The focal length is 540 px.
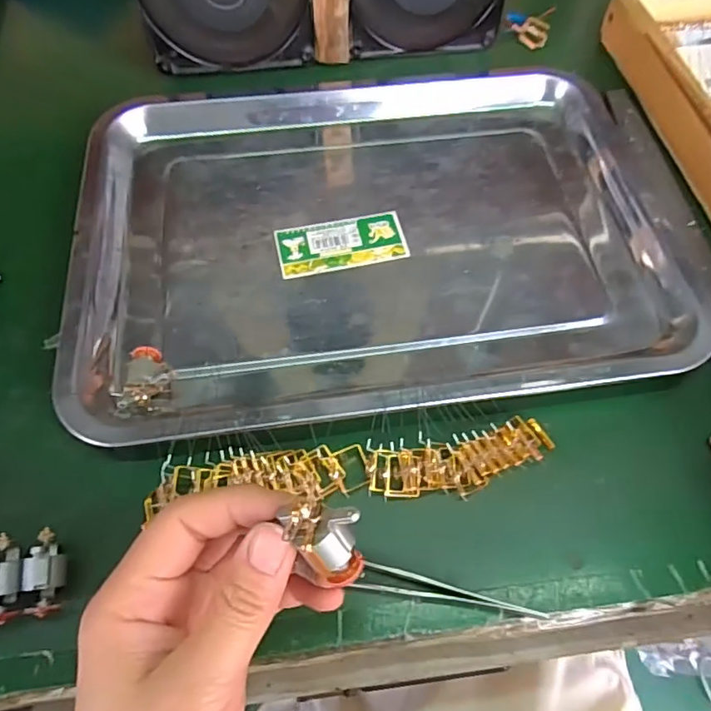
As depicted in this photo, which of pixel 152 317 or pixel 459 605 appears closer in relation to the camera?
pixel 459 605

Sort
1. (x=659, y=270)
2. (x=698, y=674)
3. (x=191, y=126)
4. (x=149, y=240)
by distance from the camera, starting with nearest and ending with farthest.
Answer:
(x=659, y=270) < (x=149, y=240) < (x=191, y=126) < (x=698, y=674)

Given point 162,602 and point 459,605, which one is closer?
point 162,602

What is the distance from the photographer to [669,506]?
10.11 inches

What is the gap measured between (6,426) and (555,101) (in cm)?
41.1

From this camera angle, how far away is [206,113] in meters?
0.402

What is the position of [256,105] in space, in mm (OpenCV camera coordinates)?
(-71, -178, 403)

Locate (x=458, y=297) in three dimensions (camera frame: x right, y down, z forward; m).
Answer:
(0.061, -0.034, 0.322)

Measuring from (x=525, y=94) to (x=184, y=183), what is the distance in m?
0.249

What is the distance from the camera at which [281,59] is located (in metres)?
0.434

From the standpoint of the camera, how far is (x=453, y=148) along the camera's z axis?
15.36 inches

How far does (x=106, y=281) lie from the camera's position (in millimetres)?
323

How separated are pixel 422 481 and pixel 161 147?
300 millimetres

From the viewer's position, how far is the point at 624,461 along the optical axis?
26.7 cm

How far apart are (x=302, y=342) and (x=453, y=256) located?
0.109 metres

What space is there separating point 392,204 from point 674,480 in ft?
0.764

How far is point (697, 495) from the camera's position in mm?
259

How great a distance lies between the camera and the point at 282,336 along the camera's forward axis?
0.311m

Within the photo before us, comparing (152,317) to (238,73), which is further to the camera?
(238,73)

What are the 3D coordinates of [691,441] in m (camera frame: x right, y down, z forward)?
(0.173, 0.044, 0.272)

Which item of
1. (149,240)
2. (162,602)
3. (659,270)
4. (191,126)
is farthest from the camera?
(191,126)

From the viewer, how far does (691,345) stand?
284mm

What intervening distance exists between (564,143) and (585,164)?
0.024m
